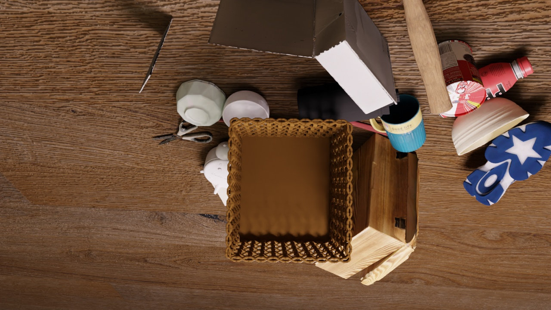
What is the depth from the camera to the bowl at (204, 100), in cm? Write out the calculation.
Edges: (176, 99), (226, 99)
Real size parallel to the image plane ≈ 11.2 cm
Size in the image = 226 - 176 = 50 px
Focal length ≈ 390 px
Distance from the camera = focal length × real size / size in the image = 390 × 11.2 / 50 = 87.4 cm
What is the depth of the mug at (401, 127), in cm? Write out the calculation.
Edges: (389, 106), (421, 146)
Real size parallel to the image plane ≈ 11.2 cm
Size in the image = √((421 - 389)² + (146 - 106)²) = 51 px
Distance from the camera = focal length × real size / size in the image = 390 × 11.2 / 51 = 85.6 cm
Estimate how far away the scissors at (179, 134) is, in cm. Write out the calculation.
Edges: (152, 137), (212, 135)
Real size parallel to the image plane ≈ 15.2 cm
Size in the image = √((212 - 152)² + (137 - 135)²) = 60 px
Distance from the camera = focal length × real size / size in the image = 390 × 15.2 / 60 = 98.8 cm
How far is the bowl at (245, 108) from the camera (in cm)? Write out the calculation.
Edges: (222, 116), (268, 106)
Real size parallel to the image plane ≈ 10.7 cm
Size in the image = √((268 - 222)² + (116 - 106)²) = 47 px
Distance from the camera = focal length × real size / size in the image = 390 × 10.7 / 47 = 88.8 cm
